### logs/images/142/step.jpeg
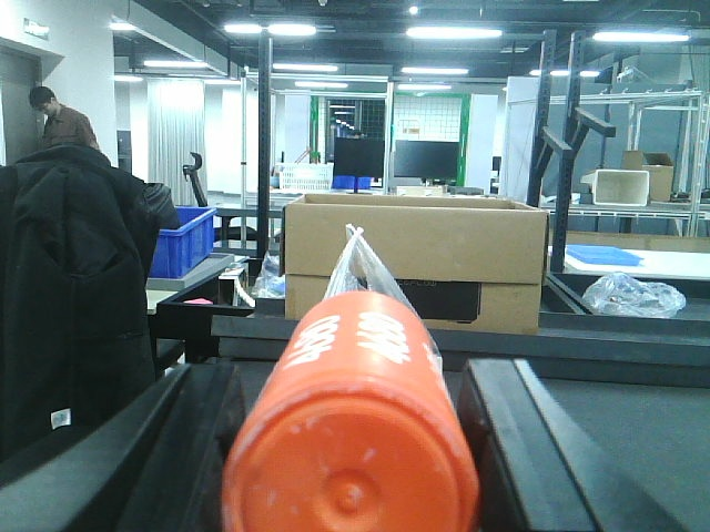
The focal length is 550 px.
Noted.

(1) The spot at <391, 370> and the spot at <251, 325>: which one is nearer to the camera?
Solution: spot at <391, 370>
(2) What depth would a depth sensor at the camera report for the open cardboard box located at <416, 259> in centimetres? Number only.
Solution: 94.9
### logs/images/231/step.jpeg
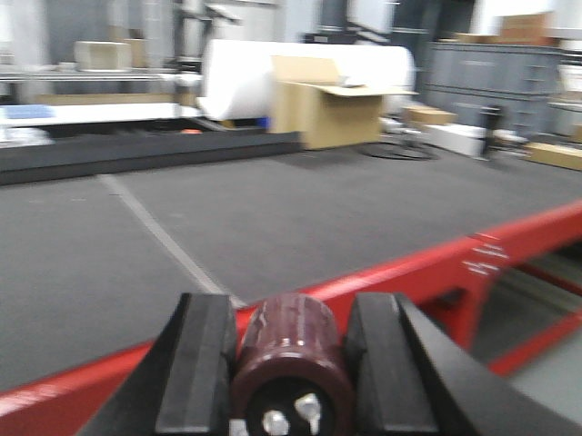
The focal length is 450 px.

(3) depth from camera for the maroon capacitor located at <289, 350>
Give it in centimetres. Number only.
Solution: 9.5
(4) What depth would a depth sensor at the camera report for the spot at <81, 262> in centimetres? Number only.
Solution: 82.3
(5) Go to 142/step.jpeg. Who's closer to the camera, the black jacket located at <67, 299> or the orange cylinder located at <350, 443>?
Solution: orange cylinder
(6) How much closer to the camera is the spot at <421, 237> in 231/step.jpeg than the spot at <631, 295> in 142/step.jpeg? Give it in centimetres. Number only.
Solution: 56.8
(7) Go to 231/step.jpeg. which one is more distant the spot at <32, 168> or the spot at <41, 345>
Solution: spot at <32, 168>
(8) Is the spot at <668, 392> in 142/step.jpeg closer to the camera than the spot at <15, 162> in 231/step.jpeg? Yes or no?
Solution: yes
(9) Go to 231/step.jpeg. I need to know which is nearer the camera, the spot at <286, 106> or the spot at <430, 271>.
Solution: spot at <430, 271>
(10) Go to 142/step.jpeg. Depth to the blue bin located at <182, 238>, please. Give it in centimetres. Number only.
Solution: 156.1
